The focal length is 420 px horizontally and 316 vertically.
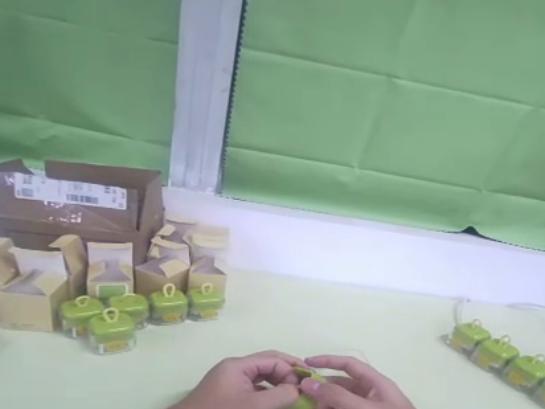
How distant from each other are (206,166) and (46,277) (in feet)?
1.154

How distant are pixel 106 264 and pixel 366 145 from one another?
481 millimetres

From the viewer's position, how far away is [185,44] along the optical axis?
2.282ft

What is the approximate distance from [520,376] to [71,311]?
568 mm

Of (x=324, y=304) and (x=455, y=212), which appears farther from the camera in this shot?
(x=455, y=212)

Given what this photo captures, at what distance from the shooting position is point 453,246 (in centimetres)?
73.8

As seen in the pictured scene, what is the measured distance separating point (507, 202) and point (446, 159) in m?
0.179

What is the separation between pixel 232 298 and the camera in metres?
0.665

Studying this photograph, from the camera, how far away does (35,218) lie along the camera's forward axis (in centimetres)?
56.5

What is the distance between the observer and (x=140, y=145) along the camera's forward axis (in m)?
0.819

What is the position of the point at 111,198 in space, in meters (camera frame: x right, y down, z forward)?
(-0.192, -0.005, 0.555)

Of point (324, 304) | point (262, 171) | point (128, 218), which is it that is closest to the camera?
point (128, 218)

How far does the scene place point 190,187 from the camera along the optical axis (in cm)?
76.8

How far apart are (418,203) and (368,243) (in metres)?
0.149

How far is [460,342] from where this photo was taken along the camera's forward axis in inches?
21.51

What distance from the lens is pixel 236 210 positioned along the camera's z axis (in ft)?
2.478

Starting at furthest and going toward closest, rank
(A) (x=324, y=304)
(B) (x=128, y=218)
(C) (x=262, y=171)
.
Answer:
1. (C) (x=262, y=171)
2. (A) (x=324, y=304)
3. (B) (x=128, y=218)

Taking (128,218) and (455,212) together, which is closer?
(128,218)

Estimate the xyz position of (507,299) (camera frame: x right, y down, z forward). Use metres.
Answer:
(0.442, 0.231, 0.722)

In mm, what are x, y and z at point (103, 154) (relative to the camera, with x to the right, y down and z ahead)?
(-296, -109, 834)

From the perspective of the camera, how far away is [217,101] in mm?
719

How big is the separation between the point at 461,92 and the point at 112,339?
26.64 inches
